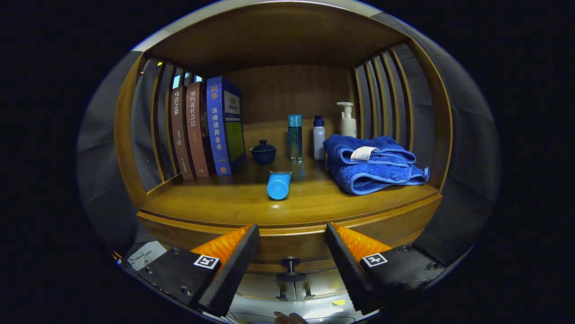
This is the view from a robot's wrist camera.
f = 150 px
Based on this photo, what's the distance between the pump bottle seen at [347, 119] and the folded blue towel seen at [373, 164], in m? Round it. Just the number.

0.23

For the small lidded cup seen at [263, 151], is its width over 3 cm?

Yes.

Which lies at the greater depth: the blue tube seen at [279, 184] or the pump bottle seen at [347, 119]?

pump bottle

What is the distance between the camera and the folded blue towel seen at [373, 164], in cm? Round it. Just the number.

20

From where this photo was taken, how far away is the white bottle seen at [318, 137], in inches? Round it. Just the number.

15

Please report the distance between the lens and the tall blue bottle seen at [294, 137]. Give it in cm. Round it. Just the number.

37

